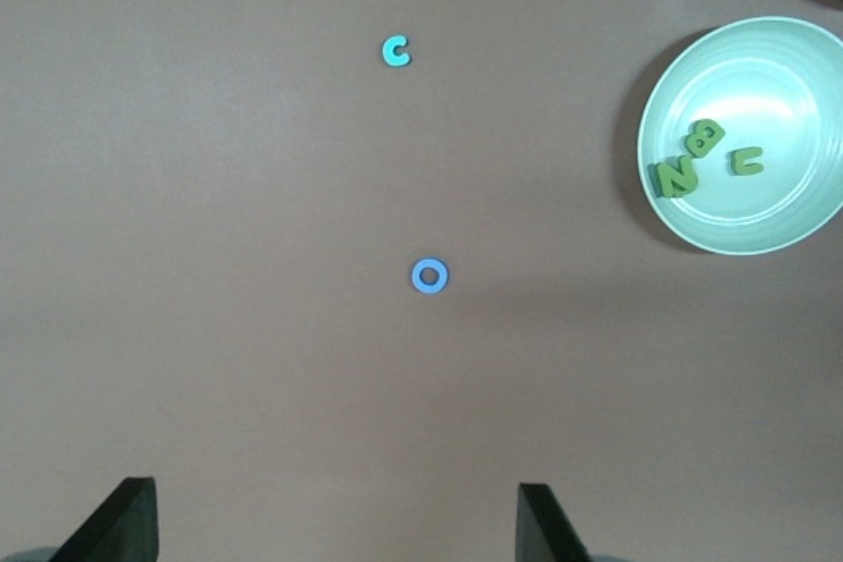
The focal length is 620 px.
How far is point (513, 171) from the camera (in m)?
0.56
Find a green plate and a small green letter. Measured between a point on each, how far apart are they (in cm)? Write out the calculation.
Green plate: pixel (756, 130), depth ≈ 53.5 cm
Small green letter: pixel (739, 159), depth ≈ 53.5 cm
Gap across the image ≈ 2.9 cm
Depth gap = 53.5 − 53.5 = 0.0 cm
Total distance = √(gap across the image² + depth gap²) = √(2.9² + 0.0²) = 2.9 cm
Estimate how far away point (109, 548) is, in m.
0.12
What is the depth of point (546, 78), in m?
0.54
